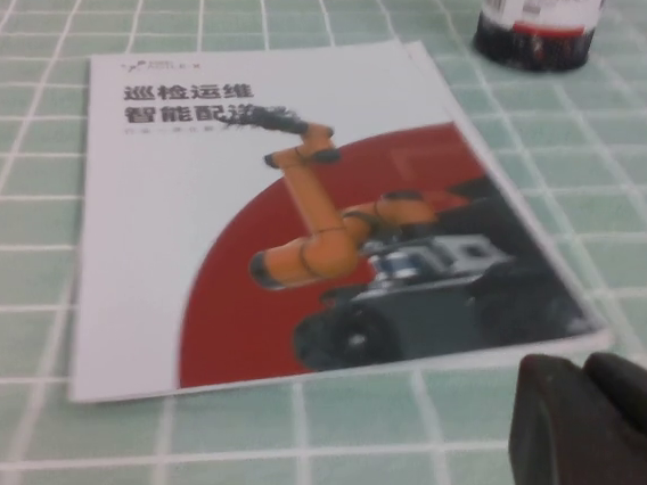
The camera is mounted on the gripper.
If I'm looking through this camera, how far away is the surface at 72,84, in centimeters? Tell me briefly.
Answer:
It's roughly 45cm from the lens.
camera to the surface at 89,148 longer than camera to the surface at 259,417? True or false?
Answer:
true
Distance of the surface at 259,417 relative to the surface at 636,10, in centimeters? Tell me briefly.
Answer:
Approximately 51cm.
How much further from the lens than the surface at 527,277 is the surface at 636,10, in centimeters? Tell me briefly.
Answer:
Looks like 26cm.
